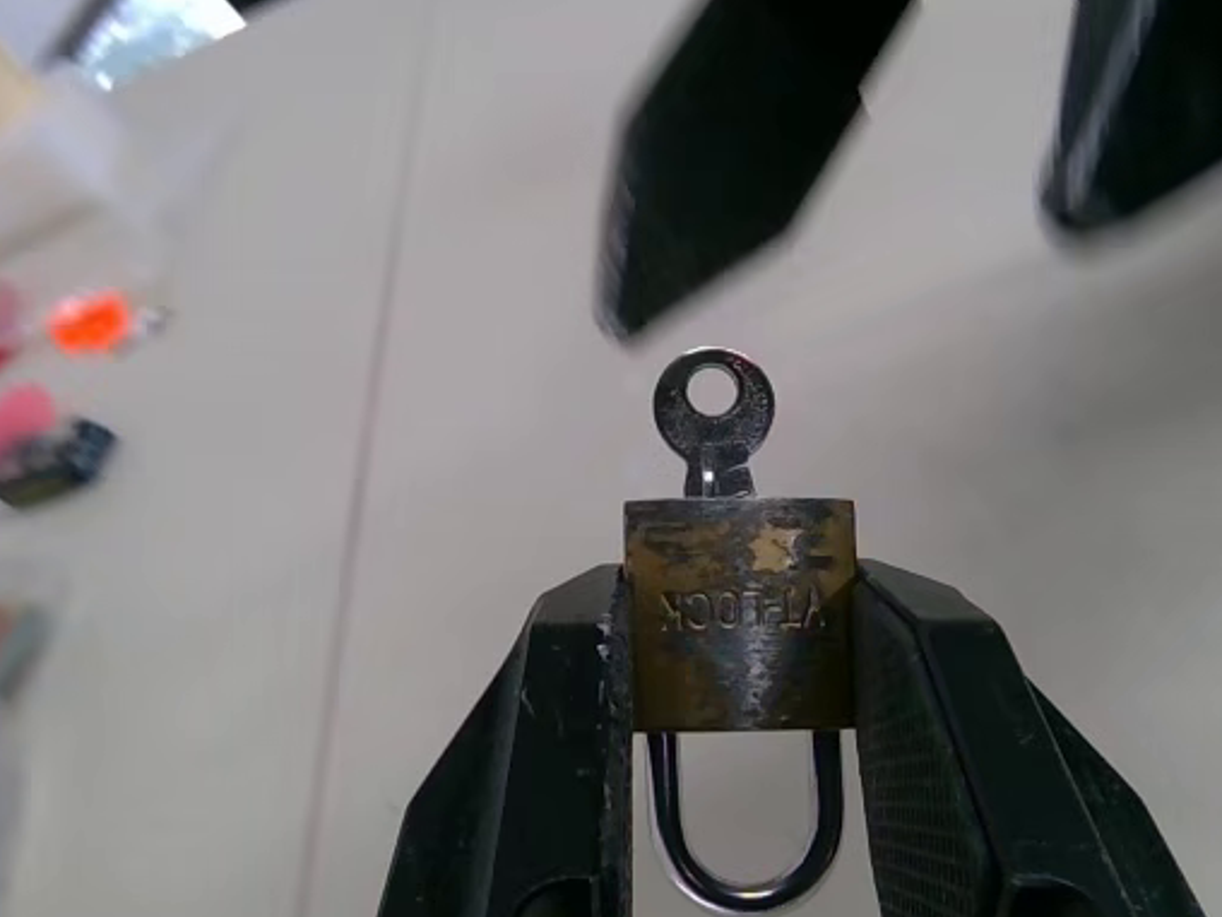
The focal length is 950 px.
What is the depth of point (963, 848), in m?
0.063
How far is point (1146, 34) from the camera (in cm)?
7.4
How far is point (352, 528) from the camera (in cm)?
29.9
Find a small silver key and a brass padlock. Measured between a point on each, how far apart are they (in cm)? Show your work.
Small silver key: at (715, 417), depth ≈ 10.7 cm
Brass padlock: at (739, 612), depth ≈ 9.7 cm
Offset across the image ≈ 2.1 cm
Depth offset = 10.7 - 9.7 = 1.0 cm
Total distance = √(offset across the image² + depth offset²) = √(2.1² + 1.0²) = 2.3 cm
